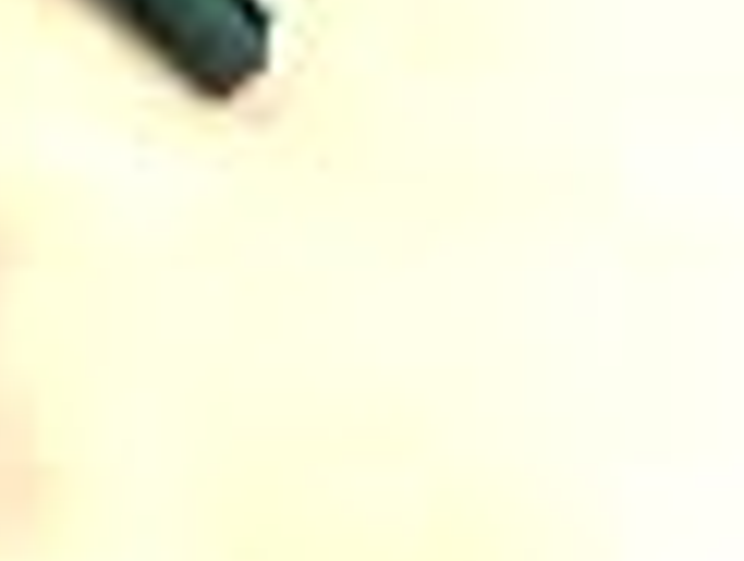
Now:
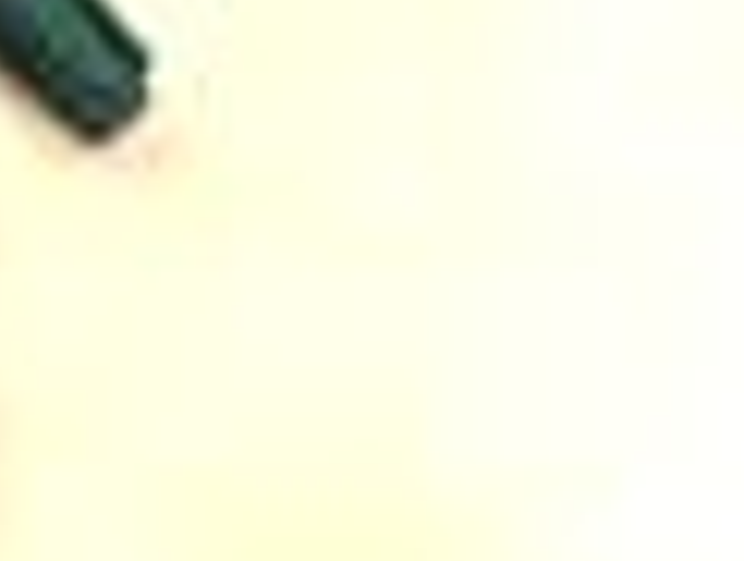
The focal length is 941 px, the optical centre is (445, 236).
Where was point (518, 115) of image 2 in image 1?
[591, 95]
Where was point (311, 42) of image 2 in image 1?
[400, 20]
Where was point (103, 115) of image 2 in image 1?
[225, 73]
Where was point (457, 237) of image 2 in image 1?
[533, 204]
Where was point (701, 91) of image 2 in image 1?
out of view
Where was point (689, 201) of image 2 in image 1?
out of view
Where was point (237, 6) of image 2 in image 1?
out of view
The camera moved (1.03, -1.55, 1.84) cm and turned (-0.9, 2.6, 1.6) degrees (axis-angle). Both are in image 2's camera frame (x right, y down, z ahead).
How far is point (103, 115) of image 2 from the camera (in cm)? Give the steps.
Same point in image 1: (225, 73)
Lens distortion: too large to triangulate
Estimated depth ≈ 23.2 cm
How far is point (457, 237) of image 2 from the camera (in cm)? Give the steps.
Same point in image 1: (533, 204)
Lens distortion: small
With the camera's turn undone = (533, 204) rotated by (0.9, -2.6, -1.6) degrees = (489, 187)
Disparity in y = 187 - 237 = -50 px
Pixels from centre = 187 - 236 = -49 px
Depth = (focal length × move down - pixels from centre × move ahead) / disparity = (941 × (-1.55) - (-49) × 1.84) / (-50) = (-1458.55 - (-90.16)) / (-50) = -1368.39 / (-50) = 27.4 cm
